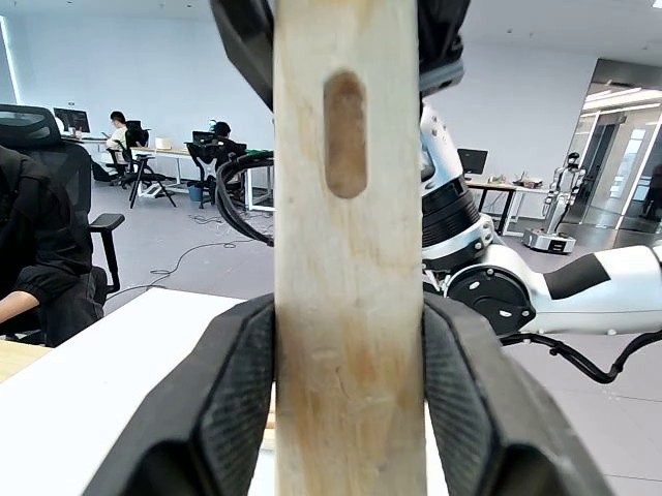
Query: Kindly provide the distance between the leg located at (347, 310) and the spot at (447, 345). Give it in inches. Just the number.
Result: 1.0
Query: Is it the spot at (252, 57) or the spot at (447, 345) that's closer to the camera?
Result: spot at (447, 345)
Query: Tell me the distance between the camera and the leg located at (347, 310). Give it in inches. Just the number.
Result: 3.2
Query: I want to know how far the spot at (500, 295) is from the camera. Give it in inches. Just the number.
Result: 10.3
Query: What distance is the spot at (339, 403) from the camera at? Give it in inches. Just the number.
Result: 3.2
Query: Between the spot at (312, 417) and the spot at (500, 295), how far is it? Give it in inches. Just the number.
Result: 8.9
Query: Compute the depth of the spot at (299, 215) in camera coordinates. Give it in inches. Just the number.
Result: 3.3
